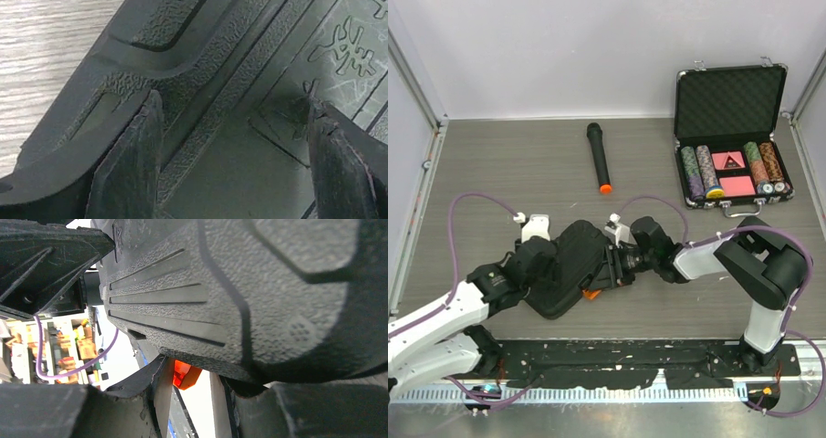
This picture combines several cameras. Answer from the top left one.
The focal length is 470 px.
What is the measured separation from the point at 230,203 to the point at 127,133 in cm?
5.9

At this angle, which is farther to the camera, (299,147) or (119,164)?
(299,147)

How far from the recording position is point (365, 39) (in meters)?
0.144

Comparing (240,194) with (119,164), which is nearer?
(119,164)

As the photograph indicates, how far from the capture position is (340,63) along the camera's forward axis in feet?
0.477

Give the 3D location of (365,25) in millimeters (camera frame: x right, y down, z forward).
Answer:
(55, -27, 143)

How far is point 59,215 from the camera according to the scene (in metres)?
0.066

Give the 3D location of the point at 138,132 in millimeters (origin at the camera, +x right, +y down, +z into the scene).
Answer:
(-12, 5, 112)

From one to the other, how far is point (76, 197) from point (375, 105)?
106 mm

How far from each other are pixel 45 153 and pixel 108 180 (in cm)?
6.9

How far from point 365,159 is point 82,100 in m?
0.090

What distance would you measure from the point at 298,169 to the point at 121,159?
7.6 centimetres

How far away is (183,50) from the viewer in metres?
0.144

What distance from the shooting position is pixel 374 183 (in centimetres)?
7.8

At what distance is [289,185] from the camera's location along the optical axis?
0.508 feet

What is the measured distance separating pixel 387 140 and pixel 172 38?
0.253 feet

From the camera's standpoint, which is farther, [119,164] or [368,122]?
[368,122]

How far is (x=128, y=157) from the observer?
10.1 cm

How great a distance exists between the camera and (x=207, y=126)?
0.150 meters

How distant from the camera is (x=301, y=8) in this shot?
141mm

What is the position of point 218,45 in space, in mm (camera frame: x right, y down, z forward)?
(8, -20, 144)
